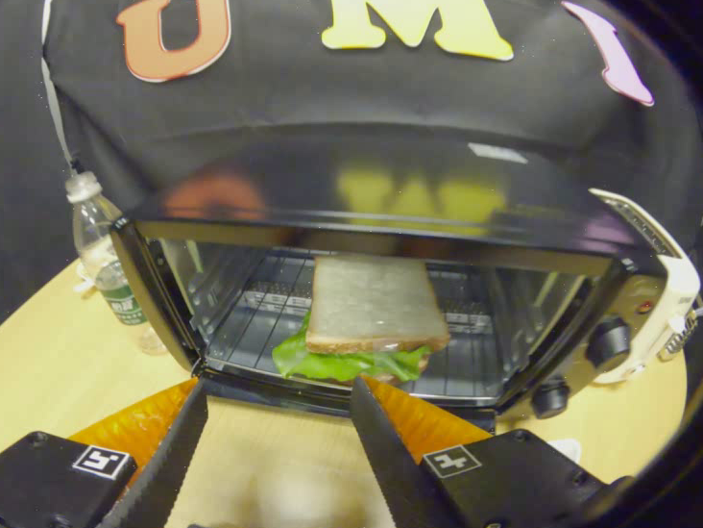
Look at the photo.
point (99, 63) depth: 35.9 centimeters
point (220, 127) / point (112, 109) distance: 28.4 centimeters
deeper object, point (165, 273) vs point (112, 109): Point (112, 109)
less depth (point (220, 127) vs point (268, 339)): Point (268, 339)
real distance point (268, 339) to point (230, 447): 11.9 centimeters
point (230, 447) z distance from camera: 20.3 centimeters
